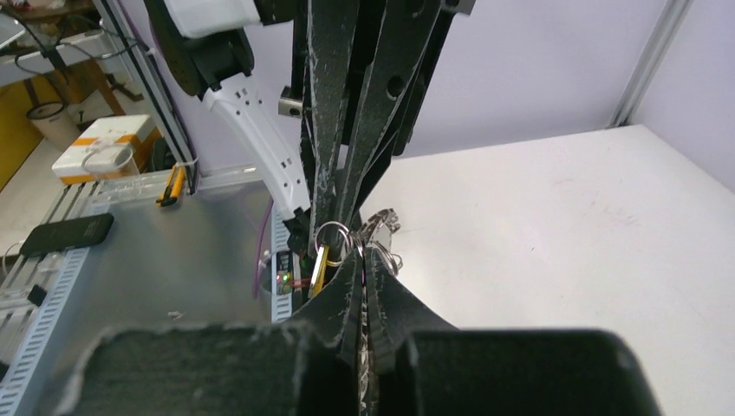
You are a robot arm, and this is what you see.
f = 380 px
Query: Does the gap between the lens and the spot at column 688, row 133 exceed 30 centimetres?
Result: yes
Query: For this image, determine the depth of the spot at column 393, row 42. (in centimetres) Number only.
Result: 15.0
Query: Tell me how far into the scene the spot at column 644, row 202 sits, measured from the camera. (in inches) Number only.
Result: 27.0
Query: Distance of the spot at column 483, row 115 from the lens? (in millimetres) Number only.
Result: 821
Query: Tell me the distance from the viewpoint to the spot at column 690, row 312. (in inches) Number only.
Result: 20.9
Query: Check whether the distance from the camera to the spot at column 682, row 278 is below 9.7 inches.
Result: no
